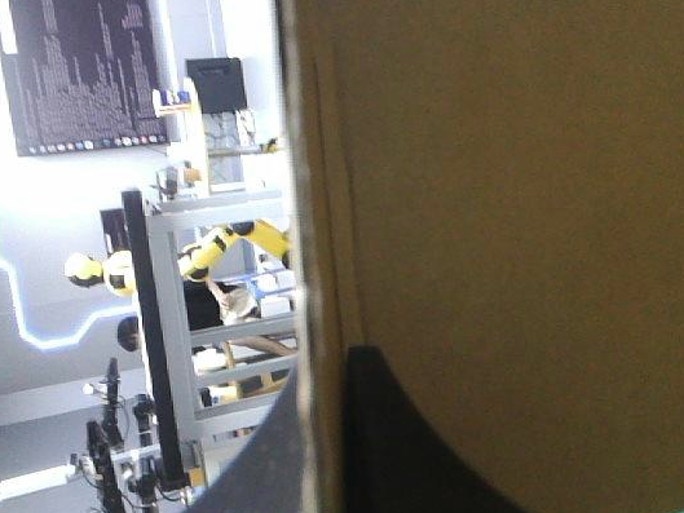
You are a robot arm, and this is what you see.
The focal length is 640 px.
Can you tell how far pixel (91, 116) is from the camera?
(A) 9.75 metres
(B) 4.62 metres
(B) 4.62 metres
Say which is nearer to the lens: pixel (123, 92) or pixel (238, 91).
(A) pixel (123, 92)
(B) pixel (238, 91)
(B) pixel (238, 91)
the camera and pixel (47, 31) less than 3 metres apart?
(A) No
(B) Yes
(A) No
